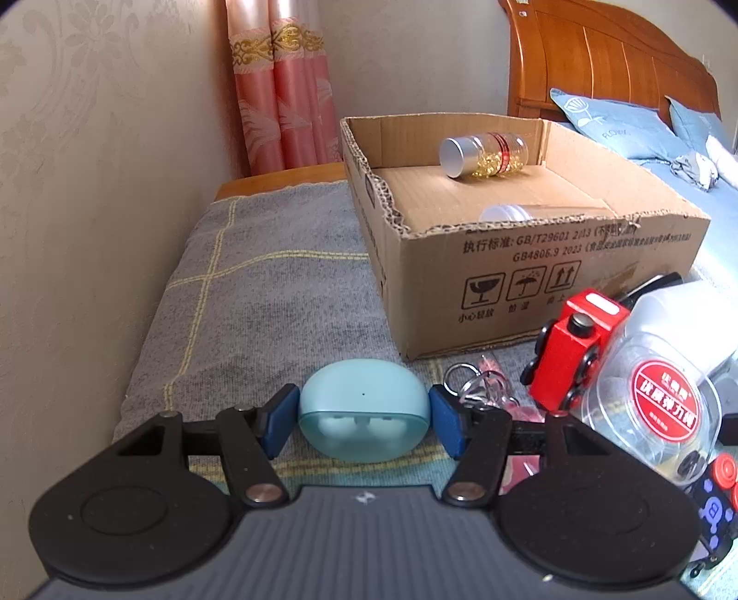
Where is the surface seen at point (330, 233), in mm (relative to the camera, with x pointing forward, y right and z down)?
(268, -28, -60)

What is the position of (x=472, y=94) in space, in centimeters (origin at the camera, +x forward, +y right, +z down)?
(113.0, 42.4, -85.6)

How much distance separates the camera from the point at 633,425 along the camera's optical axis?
10.0 centimetres

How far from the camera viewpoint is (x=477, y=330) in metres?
0.168

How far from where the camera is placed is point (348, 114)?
3.709 feet

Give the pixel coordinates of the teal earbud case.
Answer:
[363, 411]

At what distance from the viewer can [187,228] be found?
1.075 ft

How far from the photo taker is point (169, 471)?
0.201ft

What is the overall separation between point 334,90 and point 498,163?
1.025 metres

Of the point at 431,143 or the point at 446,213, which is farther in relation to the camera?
the point at 431,143

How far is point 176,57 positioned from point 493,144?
0.378 m

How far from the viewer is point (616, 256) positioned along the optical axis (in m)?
0.151

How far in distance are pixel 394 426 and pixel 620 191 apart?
304 millimetres

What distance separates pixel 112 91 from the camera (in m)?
0.170

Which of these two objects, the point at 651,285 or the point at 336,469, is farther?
the point at 651,285

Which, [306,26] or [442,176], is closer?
[442,176]

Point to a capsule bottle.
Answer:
(485, 155)

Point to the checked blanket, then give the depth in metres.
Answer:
(258, 296), 0.219 metres

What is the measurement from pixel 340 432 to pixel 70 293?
167 millimetres

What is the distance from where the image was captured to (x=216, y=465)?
136 mm
